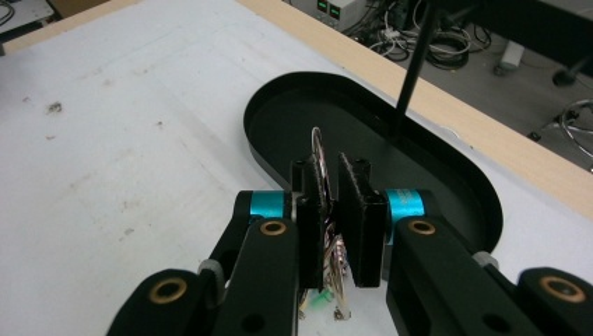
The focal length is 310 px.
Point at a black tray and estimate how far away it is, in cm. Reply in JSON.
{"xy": [305, 101], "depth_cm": 39.9}
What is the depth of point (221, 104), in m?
0.402
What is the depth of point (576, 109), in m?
1.182
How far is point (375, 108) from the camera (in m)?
0.371
